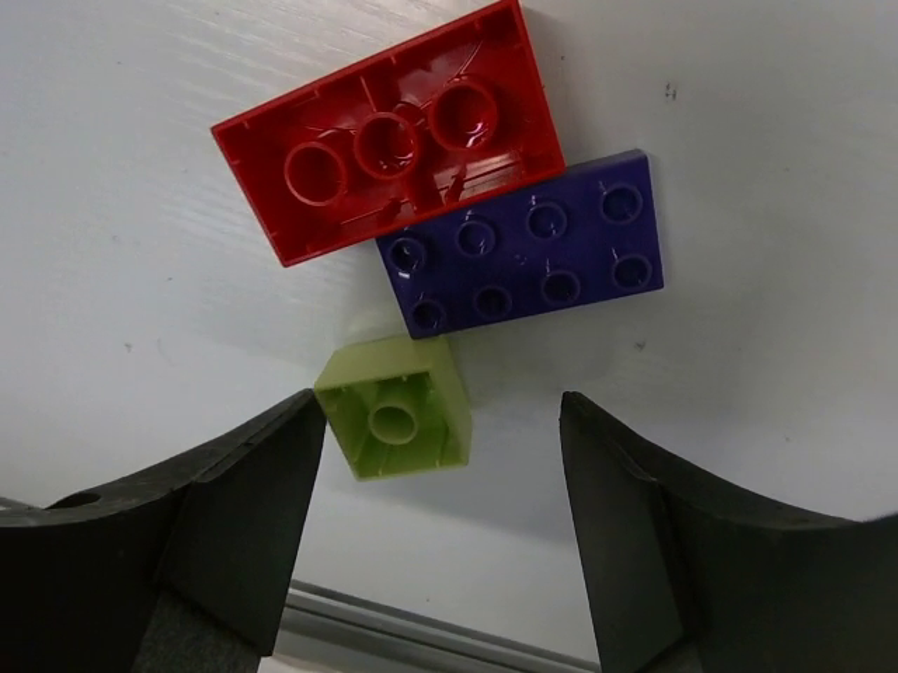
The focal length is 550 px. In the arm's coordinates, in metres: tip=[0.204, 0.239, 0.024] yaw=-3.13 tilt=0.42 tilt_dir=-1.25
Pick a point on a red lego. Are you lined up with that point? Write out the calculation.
Red lego: at (431, 126)
Going straight down, the gripper lands at: (439, 403)
Offset right in the picture ≈ 0.002 m
Offset up in the picture ≈ 0.072 m
Picture right, in the arm's axes = (cos(yaw), sin(yaw)) = (cos(-3.13), sin(-3.13)) = (-1.000, -0.012)
Picture up, in the arm's axes = (-sin(yaw), cos(yaw)) = (0.012, -1.000)
Move = offset right × picture right + offset up × picture up = 0.002 × (-1.000, -0.012) + 0.072 × (0.012, -1.000) = (-0.001, -0.072) m
New position = tip + move = (0.204, 0.239) + (-0.001, -0.072) = (0.203, 0.167) m
Length of the move = √((-0.001)² + (-0.072)²) = 0.072 m
Lined up (within 0.02 m)? 0.072 ≥ 0.02, so no
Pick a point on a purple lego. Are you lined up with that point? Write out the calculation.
Purple lego: at (566, 241)
Going straight down, the gripper lands at: (439, 403)
Offset right in the picture ≈ 0.030 m
Offset up in the picture ≈ 0.047 m
Picture right, in the arm's axes = (cos(yaw), sin(yaw)) = (cos(-3.13), sin(-3.13)) = (-1.000, -0.012)
Picture up, in the arm's axes = (-sin(yaw), cos(yaw)) = (0.012, -1.000)
Move = offset right × picture right + offset up × picture up = 0.030 × (-1.000, -0.012) + 0.047 × (0.012, -1.000) = (-0.029, -0.047) m
New position = tip + move = (0.204, 0.239) + (-0.029, -0.047) = (0.175, 0.192) m
Length of the move = √((-0.029)² + (-0.047)²) = 0.055 m
Lined up (within 0.02 m)? 0.055 ≥ 0.02, so no
